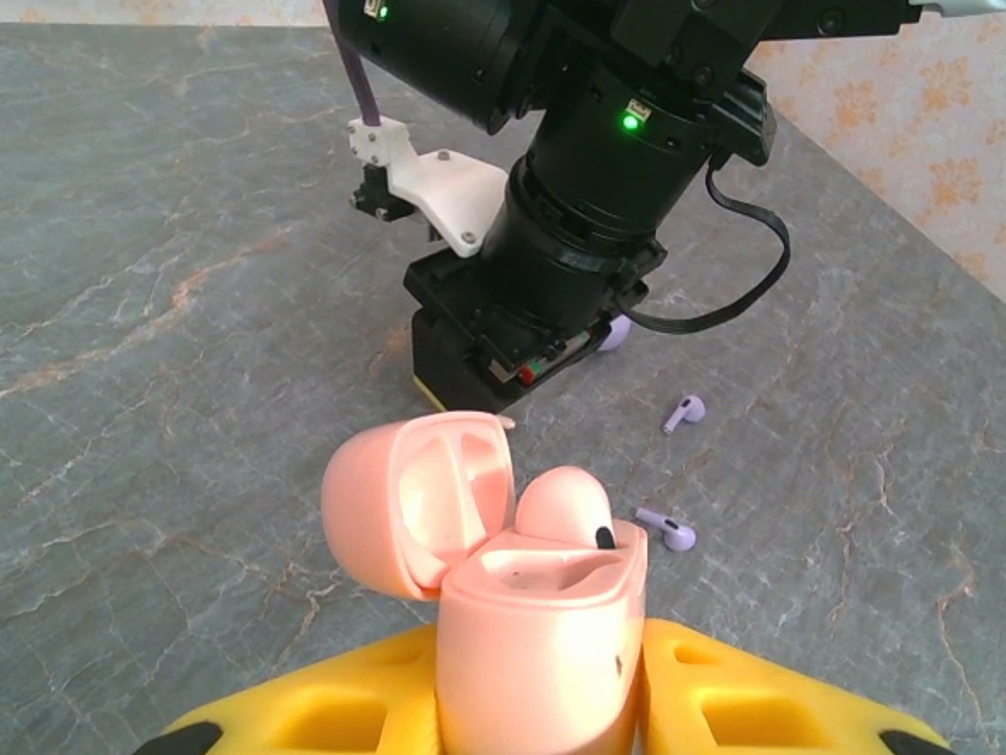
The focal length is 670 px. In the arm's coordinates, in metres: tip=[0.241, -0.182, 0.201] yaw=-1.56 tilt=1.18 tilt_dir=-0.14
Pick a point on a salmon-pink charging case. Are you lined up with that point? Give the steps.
Salmon-pink charging case: at (438, 465)
Where the gripper would land, going straight down: (546, 655)
Offset right in the picture ≈ -0.020 m
Offset up in the picture ≈ 0.014 m
Picture right, in the arm's axes = (cos(yaw), sin(yaw)) = (cos(-1.56), sin(-1.56)) = (0.011, -1.000)
Picture up, in the arm's axes = (-sin(yaw), cos(yaw)) = (1.000, 0.011)
Move = offset right × picture right + offset up × picture up = -0.020 × (0.011, -1.000) + 0.014 × (1.000, 0.011) = (0.014, 0.020) m
Target = tip + move = (0.241, -0.182) + (0.014, 0.020) = (0.255, -0.162) m
Length of the move = √(0.014² + 0.020²) = 0.024 m
Lined up (within 0.02 m)? 0.024 ≥ 0.02, so no
